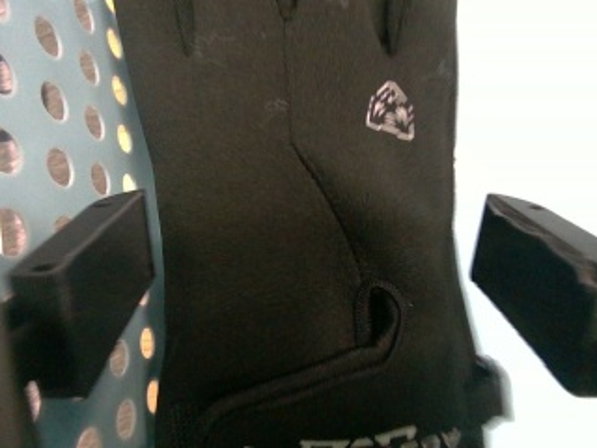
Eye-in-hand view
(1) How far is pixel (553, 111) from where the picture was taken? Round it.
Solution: 14cm.
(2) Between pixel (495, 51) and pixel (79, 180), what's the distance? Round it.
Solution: 14cm.
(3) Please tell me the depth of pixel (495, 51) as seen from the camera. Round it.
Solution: 14cm.
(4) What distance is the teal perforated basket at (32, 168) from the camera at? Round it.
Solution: 8cm.
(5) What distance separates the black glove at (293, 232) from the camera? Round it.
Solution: 9cm.
